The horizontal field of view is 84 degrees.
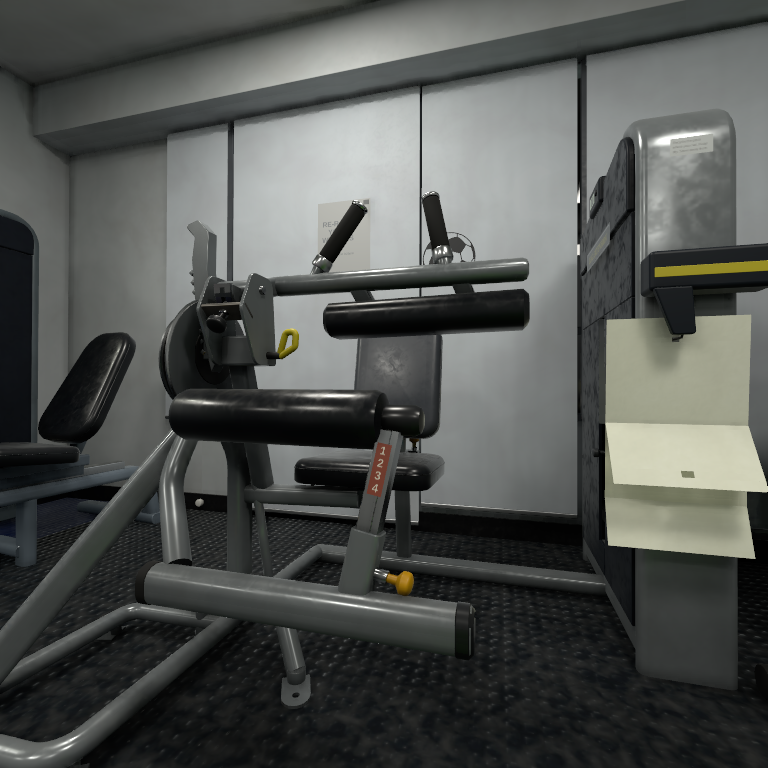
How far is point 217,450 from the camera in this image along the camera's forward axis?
8.326 ft

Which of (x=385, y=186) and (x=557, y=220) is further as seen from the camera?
(x=385, y=186)

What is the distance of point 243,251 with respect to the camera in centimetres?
242.4

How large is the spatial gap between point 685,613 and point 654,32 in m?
2.303

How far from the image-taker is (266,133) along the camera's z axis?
239.0 centimetres

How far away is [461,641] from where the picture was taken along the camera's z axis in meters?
0.632

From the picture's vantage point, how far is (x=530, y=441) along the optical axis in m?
2.014

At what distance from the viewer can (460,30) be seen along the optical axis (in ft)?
6.341

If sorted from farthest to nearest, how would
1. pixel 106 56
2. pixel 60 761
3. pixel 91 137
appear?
pixel 91 137 > pixel 106 56 > pixel 60 761

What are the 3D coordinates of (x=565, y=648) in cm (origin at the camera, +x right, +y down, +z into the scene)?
(52.2, 76.1, 121.3)

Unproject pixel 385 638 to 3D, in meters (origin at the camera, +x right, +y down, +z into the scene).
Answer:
(0.002, 0.402, 0.666)

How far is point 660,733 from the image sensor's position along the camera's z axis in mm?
915

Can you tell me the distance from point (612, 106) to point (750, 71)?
1.746 feet

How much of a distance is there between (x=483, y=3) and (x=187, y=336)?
206.6 centimetres

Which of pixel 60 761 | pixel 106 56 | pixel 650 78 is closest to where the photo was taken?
pixel 60 761

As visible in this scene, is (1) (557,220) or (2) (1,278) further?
(2) (1,278)

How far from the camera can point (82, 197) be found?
9.292 feet

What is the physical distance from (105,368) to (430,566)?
1.721 meters

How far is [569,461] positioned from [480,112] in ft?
5.754

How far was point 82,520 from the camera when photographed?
2.352 m

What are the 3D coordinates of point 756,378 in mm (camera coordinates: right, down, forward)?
(1570, -23, 1777)

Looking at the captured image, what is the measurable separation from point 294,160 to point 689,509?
93.73 inches

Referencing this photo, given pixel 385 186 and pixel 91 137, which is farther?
pixel 91 137
